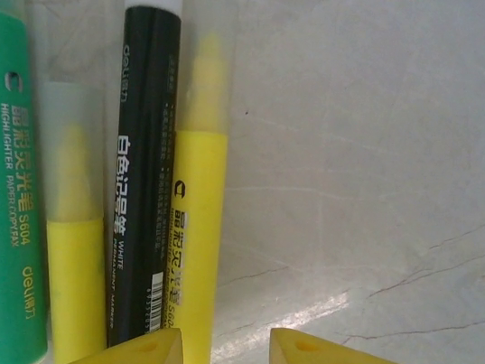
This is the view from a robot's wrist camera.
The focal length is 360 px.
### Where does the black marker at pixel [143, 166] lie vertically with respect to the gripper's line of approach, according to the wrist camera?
Up: 4.3 cm

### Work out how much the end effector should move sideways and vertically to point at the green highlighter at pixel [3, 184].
Left: 5.7 cm, then up: 3.9 cm

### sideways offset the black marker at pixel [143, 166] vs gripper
Left: 2.2 cm

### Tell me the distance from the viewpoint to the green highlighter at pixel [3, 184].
About 8.9 cm

